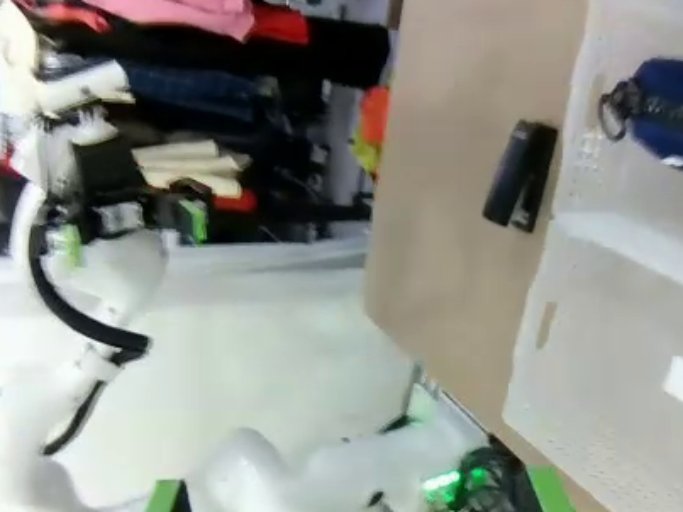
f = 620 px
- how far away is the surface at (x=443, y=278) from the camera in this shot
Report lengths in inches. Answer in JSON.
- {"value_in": 30.9}
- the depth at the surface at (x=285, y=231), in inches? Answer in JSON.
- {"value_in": 111.4}
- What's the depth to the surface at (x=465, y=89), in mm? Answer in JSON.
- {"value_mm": 724}
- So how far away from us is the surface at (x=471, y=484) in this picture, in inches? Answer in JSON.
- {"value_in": 35.3}
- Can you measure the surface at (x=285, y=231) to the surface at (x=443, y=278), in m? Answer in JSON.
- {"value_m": 2.086}
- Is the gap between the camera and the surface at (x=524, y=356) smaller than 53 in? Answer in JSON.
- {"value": true}
